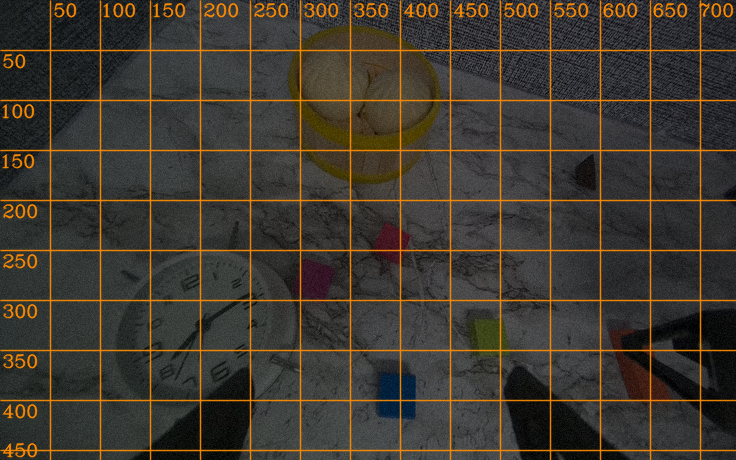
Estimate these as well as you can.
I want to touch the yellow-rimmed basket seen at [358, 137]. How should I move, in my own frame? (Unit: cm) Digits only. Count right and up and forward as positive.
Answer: [-1.5, 5.7, 19.2]
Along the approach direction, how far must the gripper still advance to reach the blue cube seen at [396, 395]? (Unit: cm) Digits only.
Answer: 7.1
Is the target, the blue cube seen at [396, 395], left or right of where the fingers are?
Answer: right
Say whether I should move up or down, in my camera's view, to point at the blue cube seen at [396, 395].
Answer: down
